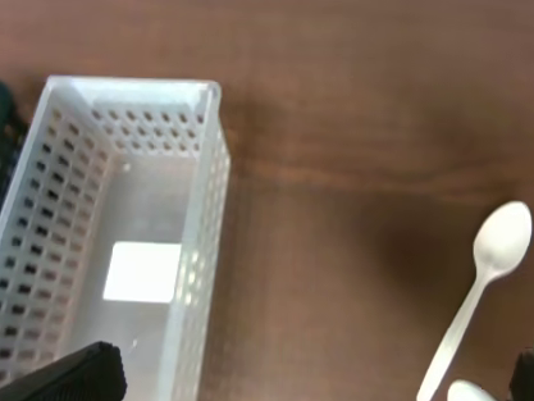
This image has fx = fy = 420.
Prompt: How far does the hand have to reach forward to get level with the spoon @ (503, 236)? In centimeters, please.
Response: 21.3

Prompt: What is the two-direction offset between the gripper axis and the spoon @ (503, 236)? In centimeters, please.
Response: right: 14.3 and down: 6.5

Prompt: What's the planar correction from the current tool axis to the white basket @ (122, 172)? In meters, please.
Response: left: 0.168 and down: 0.033

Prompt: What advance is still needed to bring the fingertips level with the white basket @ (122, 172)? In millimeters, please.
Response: 274

